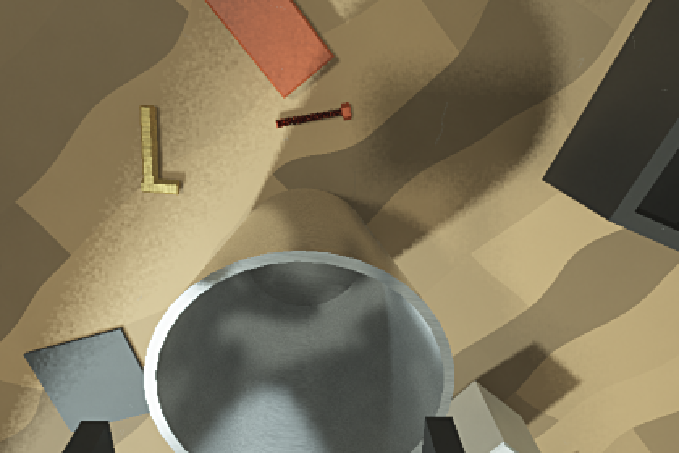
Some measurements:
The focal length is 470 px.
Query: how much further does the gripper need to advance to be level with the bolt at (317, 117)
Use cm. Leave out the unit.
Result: 11.9
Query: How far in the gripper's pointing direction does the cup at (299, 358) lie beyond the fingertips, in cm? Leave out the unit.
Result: 8.7
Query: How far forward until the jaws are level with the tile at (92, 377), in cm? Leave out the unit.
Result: 12.1
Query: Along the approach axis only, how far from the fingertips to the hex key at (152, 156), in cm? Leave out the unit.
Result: 11.8
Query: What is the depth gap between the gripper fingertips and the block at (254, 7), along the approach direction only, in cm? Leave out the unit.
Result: 11.1
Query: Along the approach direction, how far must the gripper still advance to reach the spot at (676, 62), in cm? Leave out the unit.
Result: 9.1
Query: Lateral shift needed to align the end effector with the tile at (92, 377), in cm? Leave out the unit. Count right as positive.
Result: -10.4
